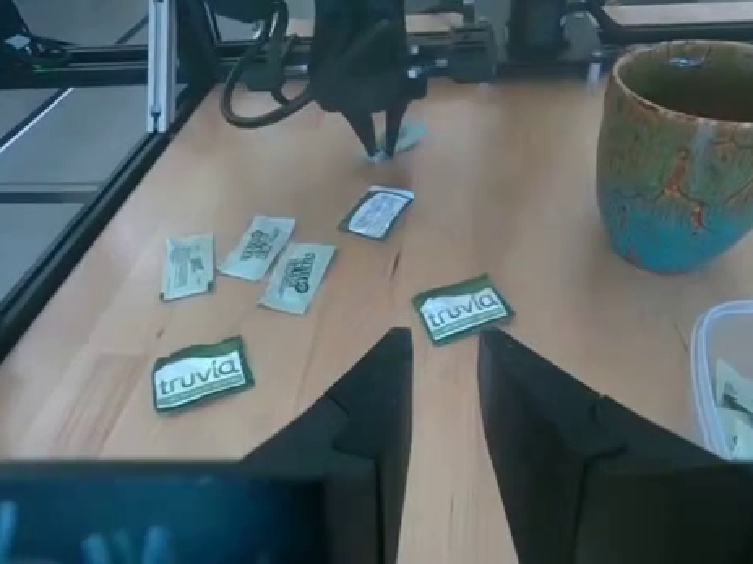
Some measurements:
Coming at the mug from the side opposite the gripper: is that from the right or left in the image?
Right.
In top-left-origin pixel coordinates, would checking whether the y of the mug is below the y of the green packet at [460, 307] numerically return true?
Yes.
To keep the mug from colliding with the green packet at [460, 307], which sideways direction in the image should it not be moved, right or left?
Left.
